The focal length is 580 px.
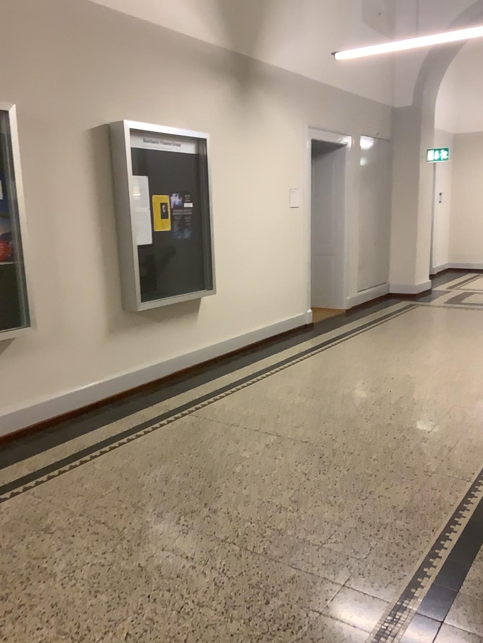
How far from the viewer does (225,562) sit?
2496 millimetres

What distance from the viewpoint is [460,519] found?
9.05 ft

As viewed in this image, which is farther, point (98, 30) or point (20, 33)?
point (98, 30)

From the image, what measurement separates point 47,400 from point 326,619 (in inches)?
105

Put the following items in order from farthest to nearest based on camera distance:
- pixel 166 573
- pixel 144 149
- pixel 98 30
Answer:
pixel 144 149, pixel 98 30, pixel 166 573

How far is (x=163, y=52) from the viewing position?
4.90 meters

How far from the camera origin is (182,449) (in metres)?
3.70

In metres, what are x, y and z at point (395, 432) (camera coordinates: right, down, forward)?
(1.04, 0.75, 3.88)

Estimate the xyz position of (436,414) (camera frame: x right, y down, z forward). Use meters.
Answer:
(1.42, 0.68, 4.22)

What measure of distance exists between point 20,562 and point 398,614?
1.60m

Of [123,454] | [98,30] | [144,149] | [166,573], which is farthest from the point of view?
[144,149]

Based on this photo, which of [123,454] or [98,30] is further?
[98,30]

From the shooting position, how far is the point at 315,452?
362cm

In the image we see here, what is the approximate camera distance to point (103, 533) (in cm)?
274

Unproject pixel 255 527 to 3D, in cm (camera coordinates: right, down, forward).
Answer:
(7, 99, 277)

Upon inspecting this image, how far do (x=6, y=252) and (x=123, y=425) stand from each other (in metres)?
1.43

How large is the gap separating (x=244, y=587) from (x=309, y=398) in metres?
2.40

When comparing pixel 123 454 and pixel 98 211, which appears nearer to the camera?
pixel 123 454

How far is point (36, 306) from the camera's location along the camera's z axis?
4036mm

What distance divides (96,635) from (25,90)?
334 cm

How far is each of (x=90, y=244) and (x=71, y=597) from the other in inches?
110

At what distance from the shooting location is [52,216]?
4.11 m

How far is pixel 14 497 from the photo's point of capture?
3.10 meters
